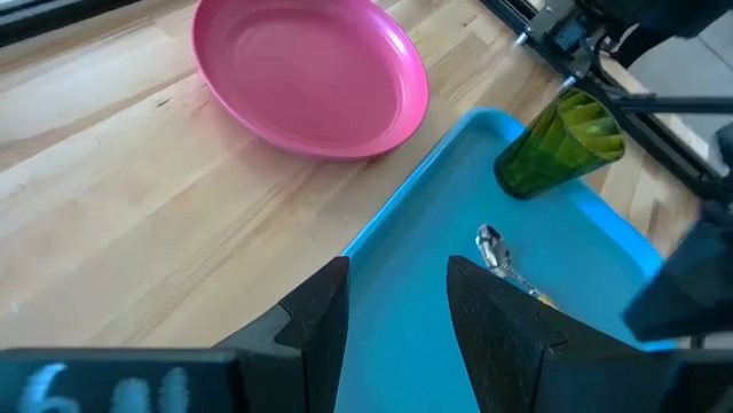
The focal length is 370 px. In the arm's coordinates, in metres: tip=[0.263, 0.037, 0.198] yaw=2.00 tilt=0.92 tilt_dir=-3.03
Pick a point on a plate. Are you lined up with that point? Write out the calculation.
Plate: pixel (315, 75)
Where the gripper would land if lowered straight down: (280, 360)
Error right in the picture ≈ 0.003 m
Error up in the picture ≈ 0.292 m
Picture right, in the arm's axes = (cos(yaw), sin(yaw)) = (cos(2.00), sin(2.00)) = (-0.416, 0.909)
Picture up, in the arm's axes = (-sin(yaw), cos(yaw)) = (-0.909, -0.416)
Move = error right · picture right + error up · picture up = 0.003 · (-0.416, 0.909) + 0.292 · (-0.909, -0.416) = (-0.267, -0.119) m
New position = tip + move = (0.263, 0.037) + (-0.267, -0.119) = (-0.004, -0.082) m
Distance to move = √((-0.267)² + (-0.119)²) = 0.292 m
Lined up (within 0.02 m)? 0.292 ≥ 0.02, so no
